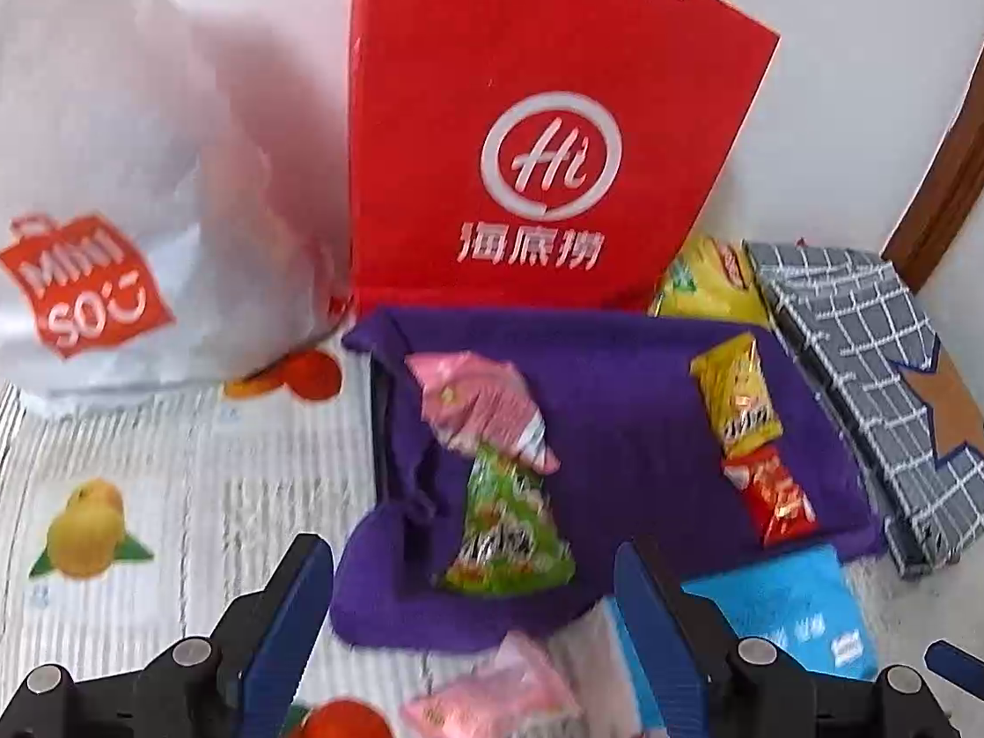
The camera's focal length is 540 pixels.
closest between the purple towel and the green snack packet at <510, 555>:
the green snack packet
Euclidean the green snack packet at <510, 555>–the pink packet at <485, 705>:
72 millimetres
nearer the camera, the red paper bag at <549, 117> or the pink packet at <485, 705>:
the pink packet
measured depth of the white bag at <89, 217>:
198 millimetres
